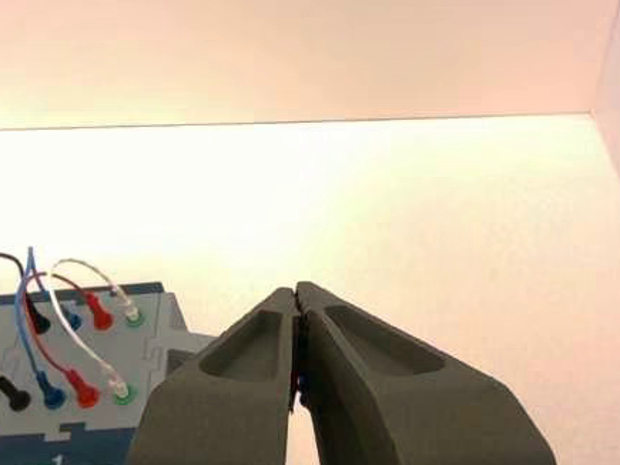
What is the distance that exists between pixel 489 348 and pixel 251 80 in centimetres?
35.6

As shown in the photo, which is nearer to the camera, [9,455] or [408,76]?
[9,455]

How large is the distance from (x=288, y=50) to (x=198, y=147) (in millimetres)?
147

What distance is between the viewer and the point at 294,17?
0.582m

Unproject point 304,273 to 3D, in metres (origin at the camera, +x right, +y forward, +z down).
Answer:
(-0.006, 0.539, 0.035)

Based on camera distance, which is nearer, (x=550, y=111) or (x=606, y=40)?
(x=606, y=40)

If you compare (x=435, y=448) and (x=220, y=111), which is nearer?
(x=435, y=448)

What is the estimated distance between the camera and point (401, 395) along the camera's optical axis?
0.085 m

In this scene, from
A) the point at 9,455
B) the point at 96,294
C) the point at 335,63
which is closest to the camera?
the point at 9,455

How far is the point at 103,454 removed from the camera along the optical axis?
0.352 meters

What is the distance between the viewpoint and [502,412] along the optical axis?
8.1 centimetres

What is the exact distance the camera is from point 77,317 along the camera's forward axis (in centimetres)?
41.3

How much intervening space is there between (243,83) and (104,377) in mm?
365

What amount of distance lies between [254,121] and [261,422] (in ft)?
2.043

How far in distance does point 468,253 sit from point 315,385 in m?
0.442

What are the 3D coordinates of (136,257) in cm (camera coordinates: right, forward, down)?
(-16.5, 56.4, 2.3)

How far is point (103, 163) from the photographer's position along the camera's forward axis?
0.657m

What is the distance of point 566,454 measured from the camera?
426 millimetres

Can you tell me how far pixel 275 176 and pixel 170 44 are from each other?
175mm

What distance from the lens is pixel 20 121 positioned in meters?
0.690

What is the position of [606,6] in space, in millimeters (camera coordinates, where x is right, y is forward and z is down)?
(272, 567, -209)

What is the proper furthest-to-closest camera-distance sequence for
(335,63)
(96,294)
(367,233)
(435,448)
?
(335,63) > (367,233) > (96,294) > (435,448)

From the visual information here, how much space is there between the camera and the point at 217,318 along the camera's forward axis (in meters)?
0.514
